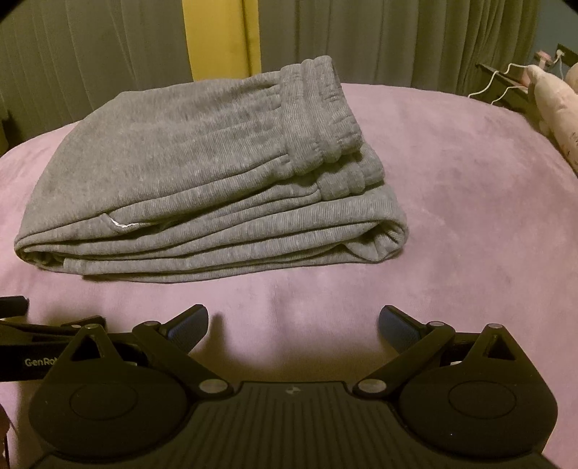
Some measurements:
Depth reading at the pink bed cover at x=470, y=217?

22.0 cm

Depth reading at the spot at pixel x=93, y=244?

15.5 cm

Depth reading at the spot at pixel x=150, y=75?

81.1 cm

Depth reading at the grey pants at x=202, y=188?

15.1 cm

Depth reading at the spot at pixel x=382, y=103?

36.5 cm

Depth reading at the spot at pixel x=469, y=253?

19.4 cm

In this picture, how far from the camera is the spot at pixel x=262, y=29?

73.6 cm

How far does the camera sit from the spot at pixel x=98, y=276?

18.1 cm

